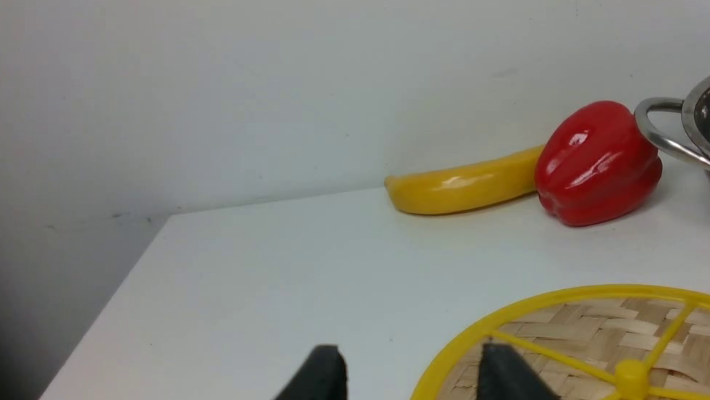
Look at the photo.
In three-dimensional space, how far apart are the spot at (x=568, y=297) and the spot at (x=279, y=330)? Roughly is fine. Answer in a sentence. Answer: It's about 0.18 metres.
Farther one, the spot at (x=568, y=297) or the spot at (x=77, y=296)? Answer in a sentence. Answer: It would be the spot at (x=77, y=296).
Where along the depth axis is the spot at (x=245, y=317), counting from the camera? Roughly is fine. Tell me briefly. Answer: Around 0.43 metres.
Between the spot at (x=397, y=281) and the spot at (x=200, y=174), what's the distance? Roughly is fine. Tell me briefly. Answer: Roughly 0.21 metres.
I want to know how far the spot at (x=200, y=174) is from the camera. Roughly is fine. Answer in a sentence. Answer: The camera is 0.56 metres from the spot at (x=200, y=174).
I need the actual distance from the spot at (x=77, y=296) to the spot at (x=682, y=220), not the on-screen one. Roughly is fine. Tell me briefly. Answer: About 0.52 metres apart.
